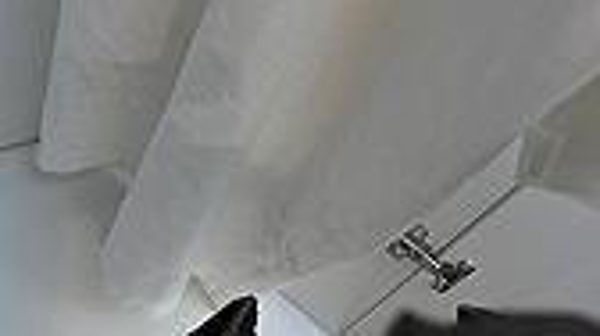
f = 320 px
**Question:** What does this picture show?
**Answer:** A tilted, close view of whitish, translucent draped material in front of white panels, with a metal hinge at the lower right and dark shapes along the bottom edge.

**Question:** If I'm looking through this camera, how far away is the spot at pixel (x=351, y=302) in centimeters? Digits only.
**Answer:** 43.3

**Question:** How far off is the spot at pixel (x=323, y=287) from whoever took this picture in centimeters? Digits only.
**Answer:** 44.0

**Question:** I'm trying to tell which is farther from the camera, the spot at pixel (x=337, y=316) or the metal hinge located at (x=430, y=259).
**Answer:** spot at pixel (x=337, y=316)

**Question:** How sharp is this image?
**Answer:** Blurry and low resolution

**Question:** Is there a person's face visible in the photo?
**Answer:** No, no face is visible in the photo.

